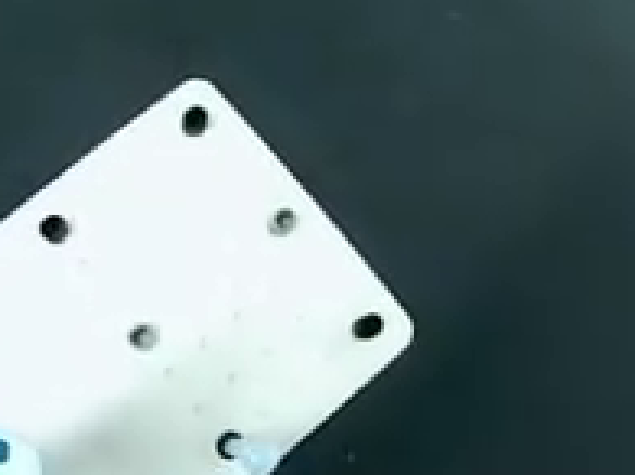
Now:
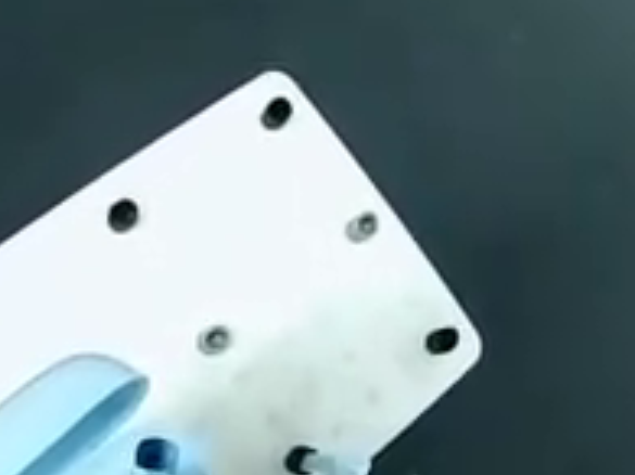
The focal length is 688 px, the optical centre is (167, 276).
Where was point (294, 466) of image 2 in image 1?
[223, 451]
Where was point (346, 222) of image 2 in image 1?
[266, 219]
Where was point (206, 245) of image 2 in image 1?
[135, 251]
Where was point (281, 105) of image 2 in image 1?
[198, 113]
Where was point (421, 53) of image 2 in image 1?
[350, 45]
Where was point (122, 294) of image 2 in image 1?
[57, 300]
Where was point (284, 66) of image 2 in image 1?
[205, 73]
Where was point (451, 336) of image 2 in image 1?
[376, 322]
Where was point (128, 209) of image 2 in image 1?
[58, 224]
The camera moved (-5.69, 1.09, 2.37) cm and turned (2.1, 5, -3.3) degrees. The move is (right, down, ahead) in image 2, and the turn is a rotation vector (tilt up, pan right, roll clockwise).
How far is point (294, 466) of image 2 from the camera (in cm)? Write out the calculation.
Match in image 1: (223, 451)
Lens distortion: too large to triangulate
Depth ≈ 26.0 cm
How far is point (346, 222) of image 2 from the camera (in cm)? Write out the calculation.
Match in image 1: (266, 219)
Lens distortion: small
Corrected for the turn = (266, 219) rotated by (-2.1, -5, 3.3) degrees = (208, 249)
Parallax in x = 208 − 346 = -138 px
Pixels from centre = 208 − 167 = 41 px
Depth = (focal length × move right − pixels from centre × move ahead) / parallax = (688 × (-5.69) − 41 × 2.37) / (-138) = (-3914.72 − 97.17) / (-138) = -4011.89 / (-138) = 29.1 cm
